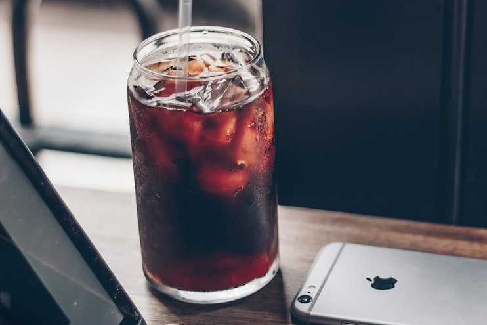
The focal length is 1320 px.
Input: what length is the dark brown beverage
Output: I'd guess 113mm.
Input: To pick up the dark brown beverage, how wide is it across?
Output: Somewhere near 63mm.
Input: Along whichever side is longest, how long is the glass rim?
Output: 61mm, roughly.
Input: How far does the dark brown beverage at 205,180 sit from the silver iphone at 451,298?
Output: They're about 129mm apart.
